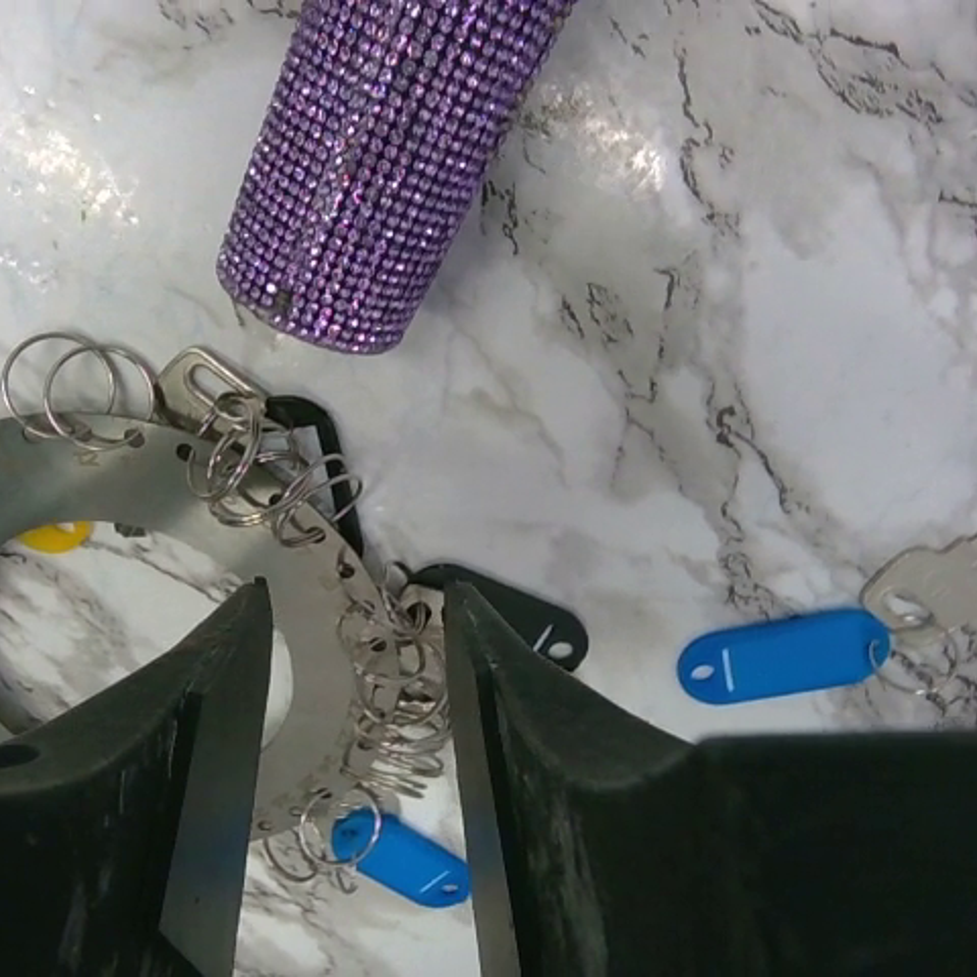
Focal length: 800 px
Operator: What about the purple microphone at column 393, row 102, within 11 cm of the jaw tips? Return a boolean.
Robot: true
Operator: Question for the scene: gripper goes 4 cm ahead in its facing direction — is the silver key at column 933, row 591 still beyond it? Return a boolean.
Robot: false
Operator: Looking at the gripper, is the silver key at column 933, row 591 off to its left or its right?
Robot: I'm going with right.
